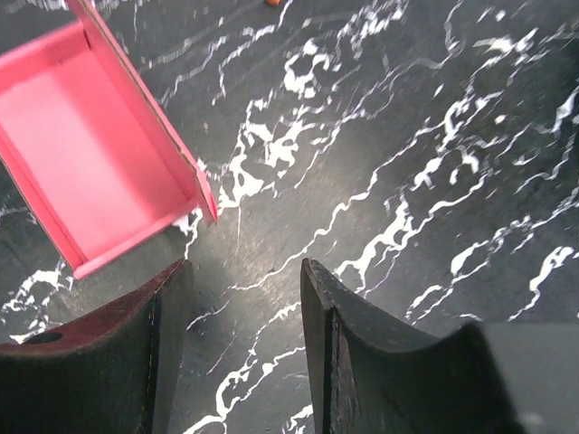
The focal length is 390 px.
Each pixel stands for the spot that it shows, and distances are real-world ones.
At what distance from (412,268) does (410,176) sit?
68 millimetres

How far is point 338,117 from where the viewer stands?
0.949ft

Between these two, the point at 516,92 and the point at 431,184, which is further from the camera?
the point at 516,92

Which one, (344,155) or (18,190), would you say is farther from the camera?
(344,155)

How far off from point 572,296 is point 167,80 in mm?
356

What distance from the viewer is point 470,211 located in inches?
12.30

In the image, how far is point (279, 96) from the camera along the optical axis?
0.278 m

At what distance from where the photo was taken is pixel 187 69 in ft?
0.859

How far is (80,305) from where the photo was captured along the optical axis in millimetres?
229

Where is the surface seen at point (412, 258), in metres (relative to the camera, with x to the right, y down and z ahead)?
(0.090, 0.030, 0.295)

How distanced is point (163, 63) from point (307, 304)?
208mm

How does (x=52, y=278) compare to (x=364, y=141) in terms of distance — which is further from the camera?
(x=364, y=141)

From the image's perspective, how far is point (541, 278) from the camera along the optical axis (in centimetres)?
32.4

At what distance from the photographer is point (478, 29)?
333mm

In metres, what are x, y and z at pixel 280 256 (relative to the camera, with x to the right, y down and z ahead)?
(-0.006, 0.027, 0.267)

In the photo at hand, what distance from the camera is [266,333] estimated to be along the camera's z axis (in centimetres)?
25.9

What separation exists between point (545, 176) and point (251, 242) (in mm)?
253
